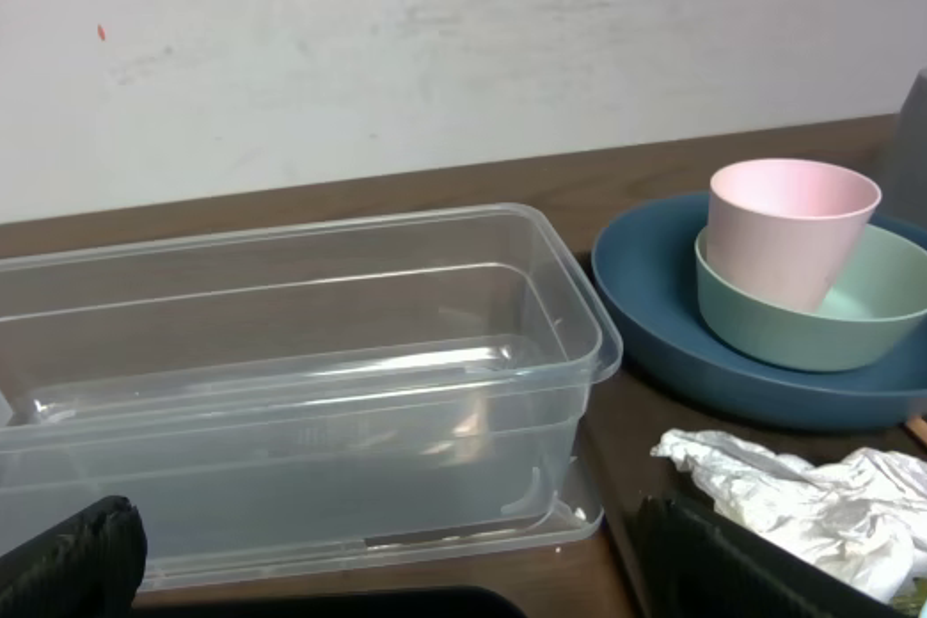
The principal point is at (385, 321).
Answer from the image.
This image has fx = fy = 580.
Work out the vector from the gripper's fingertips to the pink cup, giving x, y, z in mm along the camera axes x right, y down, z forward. (202, -69, 193)
